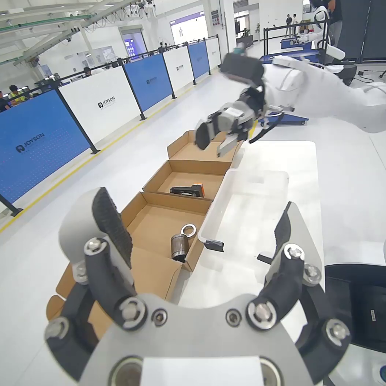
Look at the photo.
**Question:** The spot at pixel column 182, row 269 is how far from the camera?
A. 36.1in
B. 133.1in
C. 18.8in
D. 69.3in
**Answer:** C. 18.8in

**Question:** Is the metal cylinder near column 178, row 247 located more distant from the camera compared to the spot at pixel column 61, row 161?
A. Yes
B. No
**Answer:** B. No

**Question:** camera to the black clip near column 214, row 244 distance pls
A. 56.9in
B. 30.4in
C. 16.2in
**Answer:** C. 16.2in

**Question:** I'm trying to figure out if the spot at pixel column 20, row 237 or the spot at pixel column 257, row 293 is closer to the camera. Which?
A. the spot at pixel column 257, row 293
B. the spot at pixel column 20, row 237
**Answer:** A. the spot at pixel column 257, row 293

